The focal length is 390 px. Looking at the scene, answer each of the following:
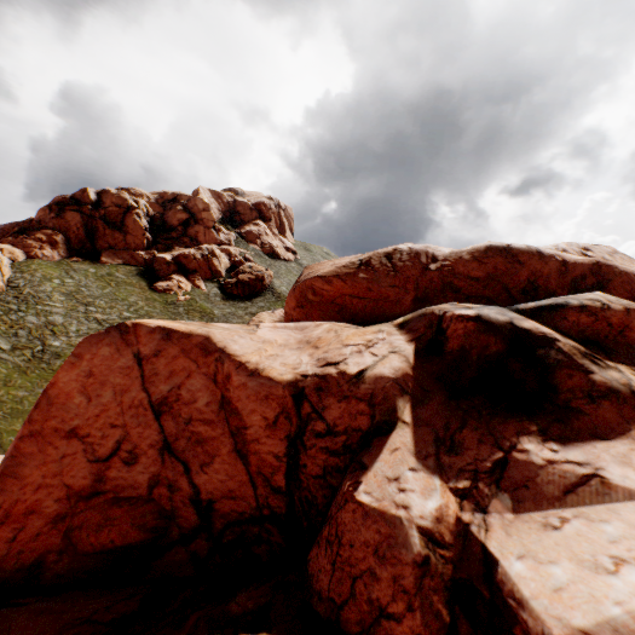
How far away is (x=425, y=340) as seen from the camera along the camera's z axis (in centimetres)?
1986

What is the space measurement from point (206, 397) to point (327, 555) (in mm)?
8840

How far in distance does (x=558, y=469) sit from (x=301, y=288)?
763 inches

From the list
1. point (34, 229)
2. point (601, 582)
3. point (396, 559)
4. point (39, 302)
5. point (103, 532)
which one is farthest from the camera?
point (34, 229)

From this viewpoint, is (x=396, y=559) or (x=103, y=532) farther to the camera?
(x=103, y=532)

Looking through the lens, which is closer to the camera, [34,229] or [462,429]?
[462,429]

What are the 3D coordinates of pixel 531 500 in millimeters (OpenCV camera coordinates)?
(7041, 5965, 12787)

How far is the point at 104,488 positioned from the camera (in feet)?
60.3

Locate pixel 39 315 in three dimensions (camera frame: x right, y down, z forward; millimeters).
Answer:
(-30552, -353, 43536)

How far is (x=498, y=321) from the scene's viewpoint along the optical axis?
17.9 metres

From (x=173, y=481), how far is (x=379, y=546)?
1064cm

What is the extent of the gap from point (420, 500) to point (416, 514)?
0.59 meters

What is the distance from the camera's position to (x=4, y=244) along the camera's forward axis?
53.4 m

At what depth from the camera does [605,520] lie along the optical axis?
11.2 m

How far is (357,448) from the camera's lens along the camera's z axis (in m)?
15.9

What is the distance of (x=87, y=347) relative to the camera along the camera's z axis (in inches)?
771

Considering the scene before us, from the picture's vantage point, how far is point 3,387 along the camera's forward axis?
34.0m

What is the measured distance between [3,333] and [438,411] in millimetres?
42669

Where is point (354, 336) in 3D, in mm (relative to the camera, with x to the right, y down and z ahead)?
(2029, 997, 20598)

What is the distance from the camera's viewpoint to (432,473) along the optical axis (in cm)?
1377

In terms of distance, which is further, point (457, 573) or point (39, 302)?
point (39, 302)

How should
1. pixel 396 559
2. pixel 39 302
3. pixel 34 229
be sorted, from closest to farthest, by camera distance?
1. pixel 396 559
2. pixel 39 302
3. pixel 34 229

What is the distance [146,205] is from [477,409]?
7027 cm
